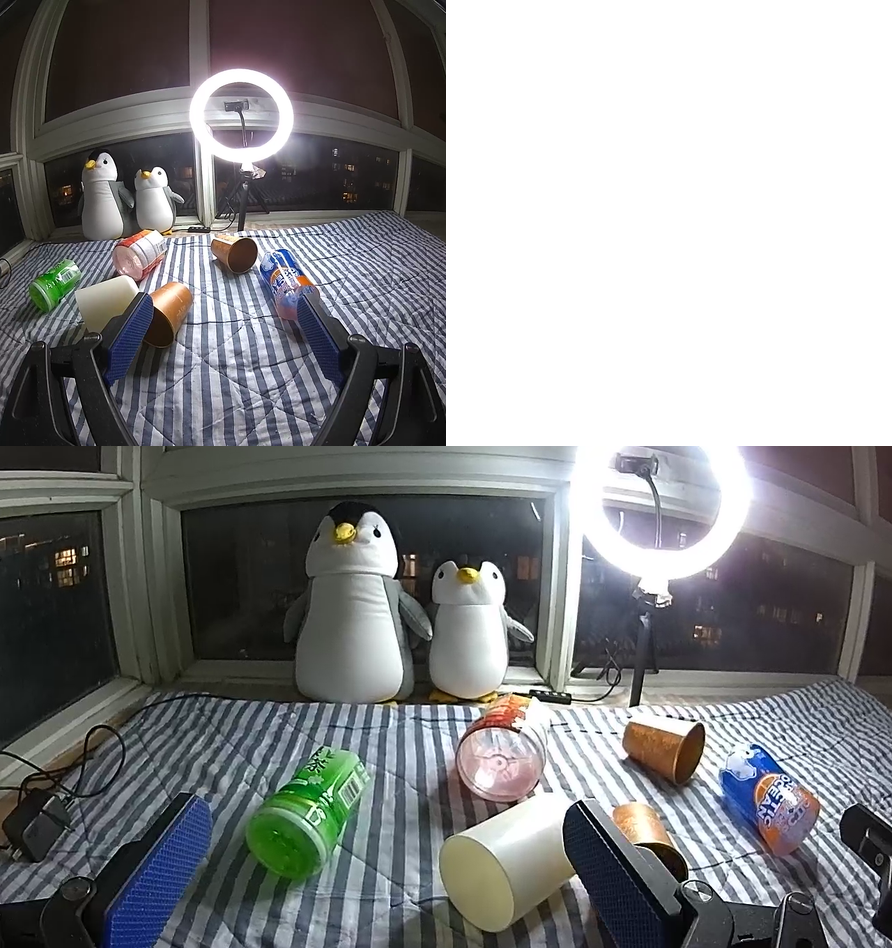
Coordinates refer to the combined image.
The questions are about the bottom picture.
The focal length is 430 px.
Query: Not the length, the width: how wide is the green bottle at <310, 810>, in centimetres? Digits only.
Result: 6.0
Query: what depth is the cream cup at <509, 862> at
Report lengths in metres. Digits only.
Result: 0.235
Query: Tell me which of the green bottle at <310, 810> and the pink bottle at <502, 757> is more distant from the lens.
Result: pink bottle
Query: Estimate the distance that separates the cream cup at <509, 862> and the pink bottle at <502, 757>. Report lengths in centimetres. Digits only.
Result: 15.8
